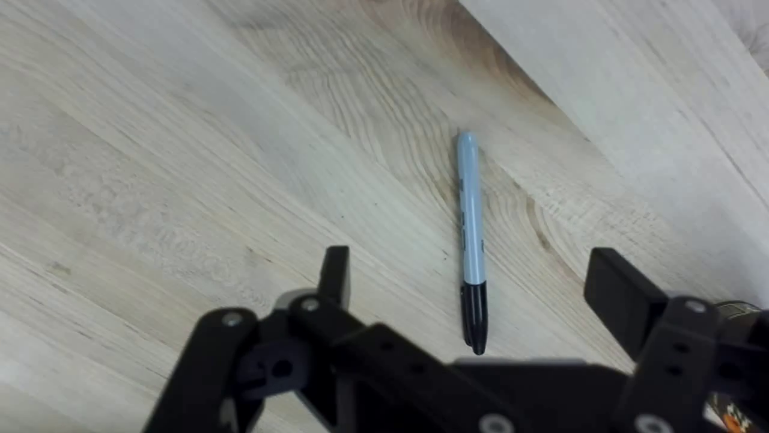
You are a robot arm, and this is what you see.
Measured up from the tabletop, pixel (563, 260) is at 0.0 cm.
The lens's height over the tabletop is 23.2 cm.
